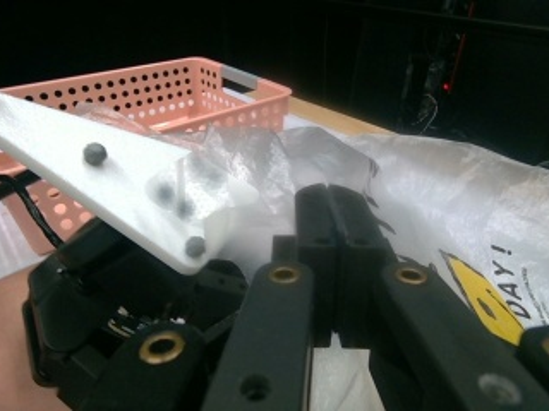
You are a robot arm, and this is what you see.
The distance between the camera and the spot at x=132, y=184 comes out to 11.3 centimeters.
The camera sees the spot at x=177, y=77 at a depth of 53.8 centimeters.
The spot at x=443, y=43 lies at roughly 178.9 centimeters from the camera.
The 3D distance between the spot at x=177, y=77 and the spot at x=155, y=196 comes to 47.0 centimeters.
